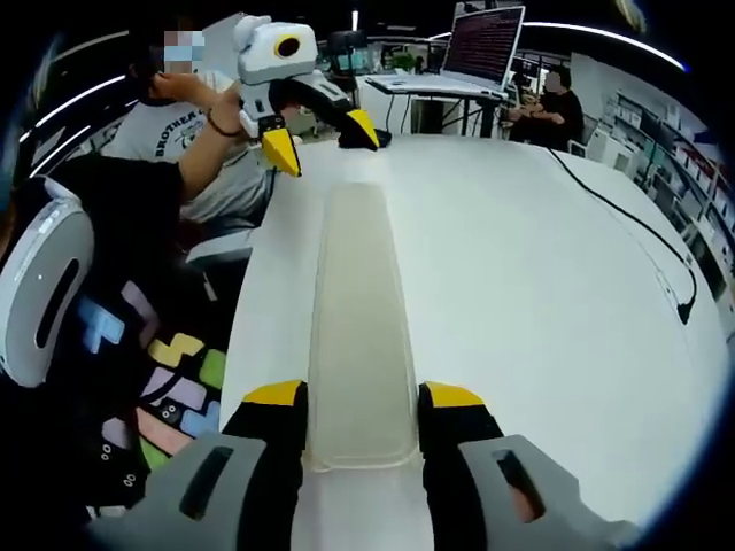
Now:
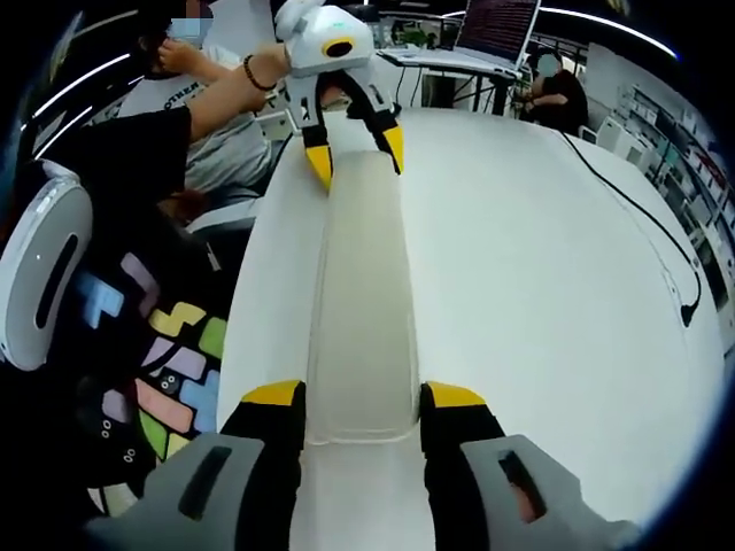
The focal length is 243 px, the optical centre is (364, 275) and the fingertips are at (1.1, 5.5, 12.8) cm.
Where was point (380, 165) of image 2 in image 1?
[371, 190]
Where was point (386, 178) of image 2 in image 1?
[377, 201]
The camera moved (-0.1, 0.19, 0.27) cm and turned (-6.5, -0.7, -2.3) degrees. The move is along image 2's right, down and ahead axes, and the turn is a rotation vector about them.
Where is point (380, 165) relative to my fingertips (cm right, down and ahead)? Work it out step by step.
Same point in image 1: (371, 190)
Lens distortion: small
Corrected for the turn = (371, 190) rotated by (6.5, 0.7, 2.3) degrees = (379, 158)
Disparity in y = 158 - 165 = -7 px, too small to triangulate
Depth by eye: about 19.8 cm
Right of the camera: about 1.4 cm
Down from the camera: about -9.7 cm
From the fingertips = (right, down, depth) - fingertips = (1.4, -9.7, 19.8) - (1.1, 5.5, 12.8) = (0.3, -15.2, 7.0) cm
Would the fingertips close on that exact spot? no
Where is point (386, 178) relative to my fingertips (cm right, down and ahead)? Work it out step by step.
Same point in image 1: (377, 201)
Lens distortion: small
Corrected for the turn = (377, 201) rotated by (6.5, 0.7, 2.3) degrees = (384, 170)
Disparity in y = 170 - 178 = -8 px, too small to triangulate
Depth by eye: about 18.6 cm
Right of the camera: about 1.8 cm
Down from the camera: about -7.9 cm
From the fingertips = (right, down, depth) - fingertips = (1.8, -7.9, 18.6) - (1.1, 5.5, 12.8) = (0.7, -13.4, 5.8) cm
Would the fingertips close on that exact spot? no
